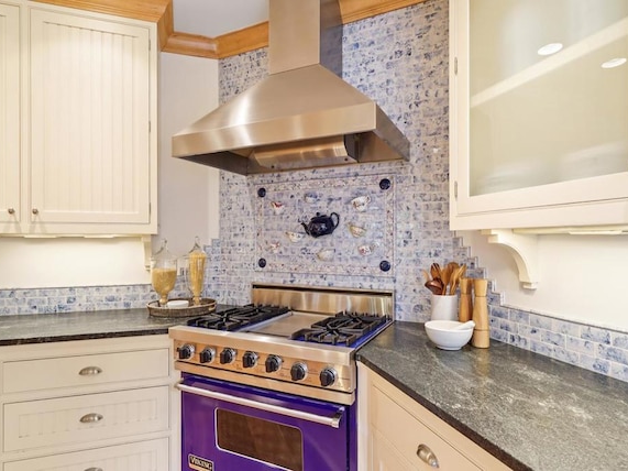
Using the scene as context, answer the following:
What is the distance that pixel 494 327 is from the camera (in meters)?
1.44

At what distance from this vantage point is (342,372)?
128 centimetres

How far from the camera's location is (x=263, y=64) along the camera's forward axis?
7.07 feet

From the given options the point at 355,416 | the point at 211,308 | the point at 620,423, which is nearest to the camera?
the point at 620,423

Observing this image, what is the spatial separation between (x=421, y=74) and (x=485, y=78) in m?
0.64

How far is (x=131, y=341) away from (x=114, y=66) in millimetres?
1391

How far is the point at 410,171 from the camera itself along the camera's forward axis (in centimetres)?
178

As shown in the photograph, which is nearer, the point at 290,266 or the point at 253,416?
the point at 253,416

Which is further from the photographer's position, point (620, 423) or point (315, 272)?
point (315, 272)

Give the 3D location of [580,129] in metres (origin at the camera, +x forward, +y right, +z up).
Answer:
(0.86, 0.65, 0.26)

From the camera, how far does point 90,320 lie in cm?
180

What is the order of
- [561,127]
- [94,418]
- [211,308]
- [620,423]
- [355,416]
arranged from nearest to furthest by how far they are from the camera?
1. [620,423]
2. [561,127]
3. [355,416]
4. [94,418]
5. [211,308]

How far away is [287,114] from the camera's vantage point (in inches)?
54.7

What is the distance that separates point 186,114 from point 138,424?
1741 mm

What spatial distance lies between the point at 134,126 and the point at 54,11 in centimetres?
63

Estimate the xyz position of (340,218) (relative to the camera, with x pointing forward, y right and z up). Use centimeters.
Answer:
(194, 15, 9)

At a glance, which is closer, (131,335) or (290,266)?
(131,335)

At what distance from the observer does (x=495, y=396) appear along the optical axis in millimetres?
885

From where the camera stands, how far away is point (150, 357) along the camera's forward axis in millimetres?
1645

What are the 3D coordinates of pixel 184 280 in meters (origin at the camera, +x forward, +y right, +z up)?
(2.21, -0.81, -0.28)

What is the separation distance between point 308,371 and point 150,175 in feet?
4.36

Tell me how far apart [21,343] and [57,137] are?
0.99 meters

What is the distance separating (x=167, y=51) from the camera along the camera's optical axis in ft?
7.23
